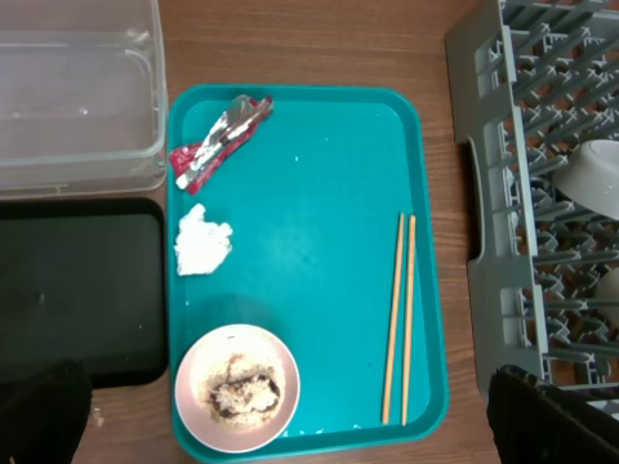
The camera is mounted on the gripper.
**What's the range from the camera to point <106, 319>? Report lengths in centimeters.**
42.9cm

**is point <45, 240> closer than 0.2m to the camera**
no

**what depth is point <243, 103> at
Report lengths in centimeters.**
44.6cm

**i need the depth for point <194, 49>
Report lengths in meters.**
0.501m

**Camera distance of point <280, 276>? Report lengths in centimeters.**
47.4cm

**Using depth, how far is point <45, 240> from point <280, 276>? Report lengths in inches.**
10.0in

